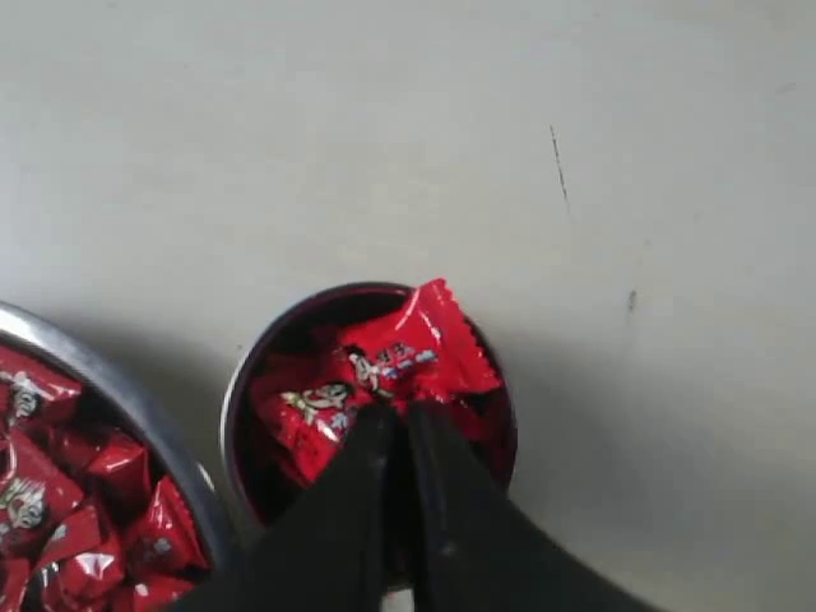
In the pointing direction, the distance still to close between the jaws and the red candy seen at (162, 541) is 5cm.
In the eye-in-hand camera, the up/down gap between the gripper's aim and the red candy seen at (162, 541) is 7cm down.
In the gripper's forward direction, the gap from the tips to the steel bowl seen at (29, 334) measures 6cm.
Horizontally, the red candy seen at (162, 541) is offset from the gripper to the left.
Laterally, the steel bowl seen at (29, 334) lies away from the gripper tips by 10cm to the left.
